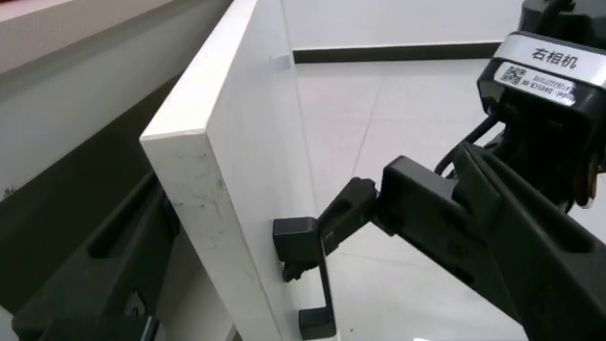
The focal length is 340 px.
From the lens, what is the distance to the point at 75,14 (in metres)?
0.12

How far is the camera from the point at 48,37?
11.6 cm

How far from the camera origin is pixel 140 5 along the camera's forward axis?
0.494 ft

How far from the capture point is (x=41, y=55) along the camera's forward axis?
4.51 inches

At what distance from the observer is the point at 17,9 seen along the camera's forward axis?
119 mm

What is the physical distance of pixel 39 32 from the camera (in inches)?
4.46

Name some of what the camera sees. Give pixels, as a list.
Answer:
- black door handle (317, 324)

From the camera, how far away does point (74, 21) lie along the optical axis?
0.12 meters

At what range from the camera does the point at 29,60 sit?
0.11 meters

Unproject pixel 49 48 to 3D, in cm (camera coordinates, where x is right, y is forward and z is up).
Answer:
(-8.8, 11.7, 4.2)
